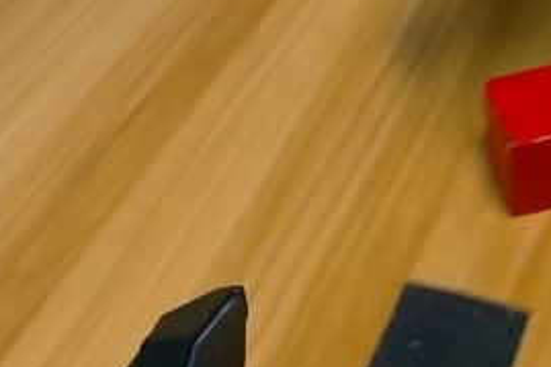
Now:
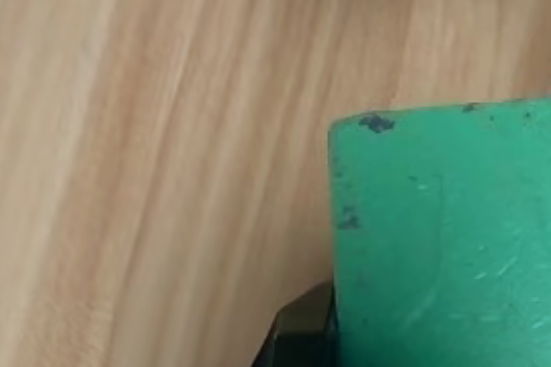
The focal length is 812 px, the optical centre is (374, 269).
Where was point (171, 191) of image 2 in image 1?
[299, 227]
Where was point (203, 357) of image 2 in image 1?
[299, 313]
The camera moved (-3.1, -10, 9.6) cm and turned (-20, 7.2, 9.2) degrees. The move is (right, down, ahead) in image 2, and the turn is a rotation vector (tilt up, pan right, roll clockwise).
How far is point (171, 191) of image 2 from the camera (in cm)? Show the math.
Match in image 1: (299, 227)
Lens distortion: small
Without the rotation = (299, 227) rotated by (20, -7.2, -9.2) degrees = (152, -55)
Shift in y = -55 - 191 = -246 px
Pixels from centre = -55 - 269 = -324 px
Depth = (focal length * move down - pixels from centre * move ahead) / shift = (812 * (-10) - (-324) * 9.6) / (-246) = (-8120 - (-3110.4)) / (-246) = -5009.6 / (-246) = 20.4 cm
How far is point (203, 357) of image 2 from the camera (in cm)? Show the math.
Match in image 1: (299, 313)
Lens distortion: small
Without the rotation = (299, 313) rotated by (20, -7.2, -9.2) degrees = (173, 42)
Shift in y = 42 - 357 = -315 px
Pixels from centre = 42 - 269 = -227 px
Depth = (focal length * move down - pixels from centre * move ahead) / shift = (812 * (-10) - (-227) * 9.6) / (-315) = (-8120 - (-2179.2)) / (-315) = -5940.8 / (-315) = 18.9 cm
